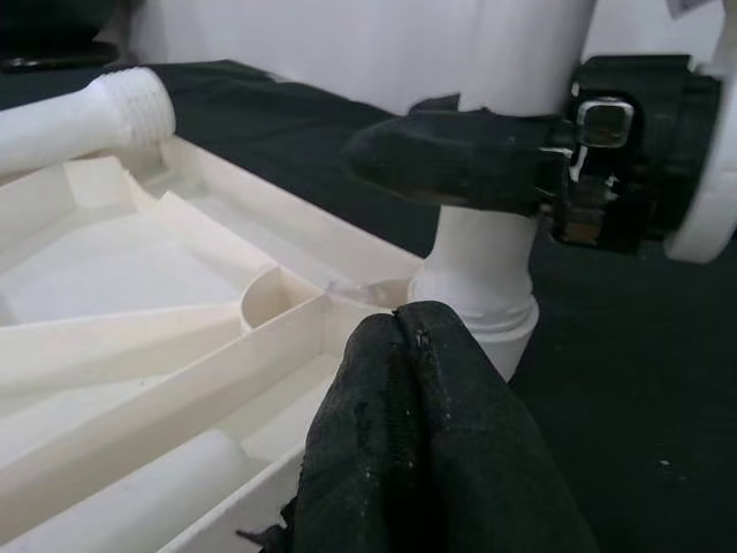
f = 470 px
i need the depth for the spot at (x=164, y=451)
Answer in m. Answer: 0.165 m.
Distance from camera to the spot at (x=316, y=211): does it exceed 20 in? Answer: No.
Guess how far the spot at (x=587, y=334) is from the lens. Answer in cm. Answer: 25.3 cm.
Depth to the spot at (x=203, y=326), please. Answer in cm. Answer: 19.8 cm.
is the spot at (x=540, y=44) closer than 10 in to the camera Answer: Yes.
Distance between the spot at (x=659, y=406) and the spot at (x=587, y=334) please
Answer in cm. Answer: 5.0 cm.
